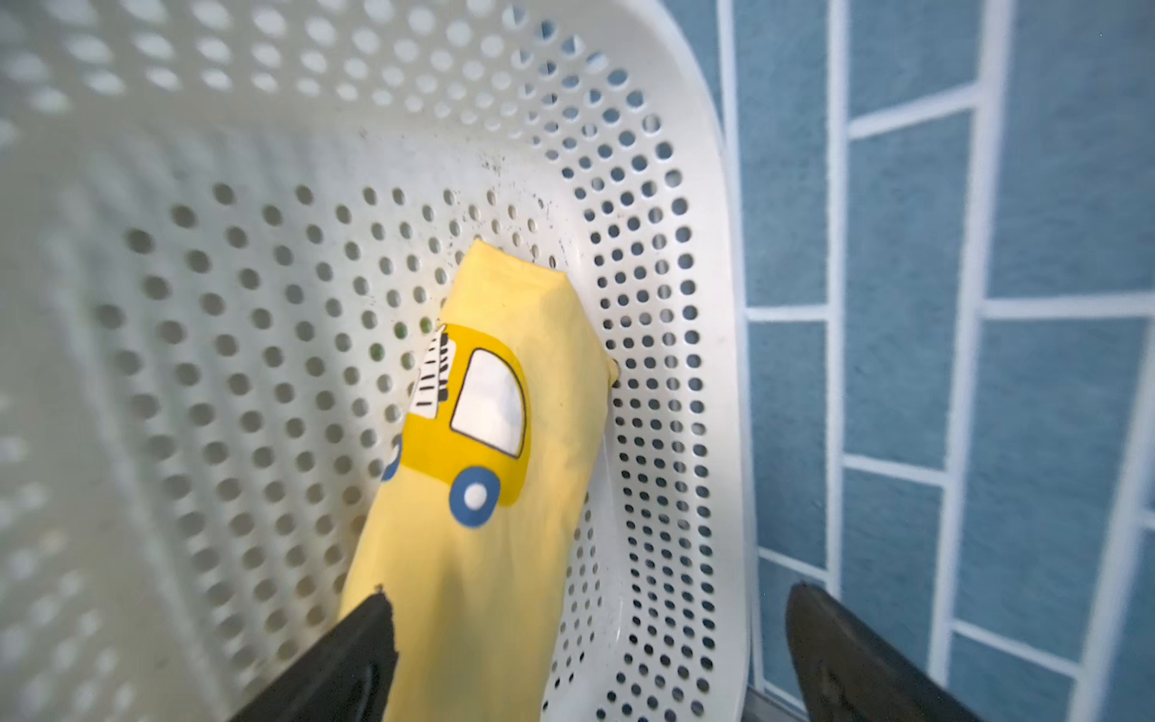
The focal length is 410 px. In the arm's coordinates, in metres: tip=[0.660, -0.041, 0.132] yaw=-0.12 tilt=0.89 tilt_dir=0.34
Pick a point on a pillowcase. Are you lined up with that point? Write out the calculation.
Pillowcase: at (488, 468)
Where the gripper would land, going straight down: (440, 513)
Error right in the picture ≈ 0.018 m
Error up in the picture ≈ 0.011 m
Picture right, in the arm's axes = (cos(yaw), sin(yaw)) = (cos(-0.12), sin(-0.12)) = (0.993, -0.120)
Picture up, in the arm's axes = (-sin(yaw), cos(yaw)) = (0.120, 0.993)
Move = error right × picture right + error up × picture up = 0.018 × (0.993, -0.120) + 0.011 × (0.120, 0.993) = (0.019, 0.009) m
Goal = tip + move = (0.660, -0.041) + (0.019, 0.009) = (0.679, -0.032) m
Length of the move = √(0.019² + 0.009²) = 0.021 m
Lined up (within 0.02 m)? 0.021 ≥ 0.02, so no
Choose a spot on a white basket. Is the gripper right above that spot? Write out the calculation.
White basket: at (718, 249)
Where the gripper would land, going straight down: (440, 513)
Error right in the picture ≈ 0.113 m
Error up in the picture ≈ 0.091 m
Picture right, in the arm's axes = (cos(yaw), sin(yaw)) = (cos(-0.12), sin(-0.12)) = (0.993, -0.120)
Picture up, in the arm's axes = (-sin(yaw), cos(yaw)) = (0.120, 0.993)
Move = error right × picture right + error up × picture up = 0.113 × (0.993, -0.120) + 0.091 × (0.120, 0.993) = (0.123, 0.077) m
Goal = tip + move = (0.660, -0.041) + (0.123, 0.077) = (0.783, 0.036) m
Length of the move = √(0.123² + 0.077²) = 0.145 m
Lined up (within 0.02 m)? 0.145 ≥ 0.02, so no
